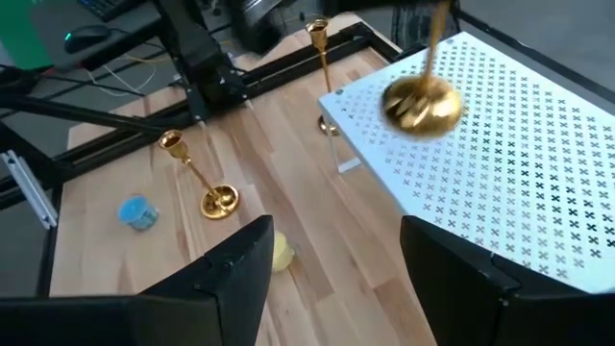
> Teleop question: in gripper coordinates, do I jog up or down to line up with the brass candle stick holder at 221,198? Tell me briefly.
You'd move down.
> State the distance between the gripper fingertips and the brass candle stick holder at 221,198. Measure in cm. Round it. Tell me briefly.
The brass candle stick holder at 221,198 is 44cm away.
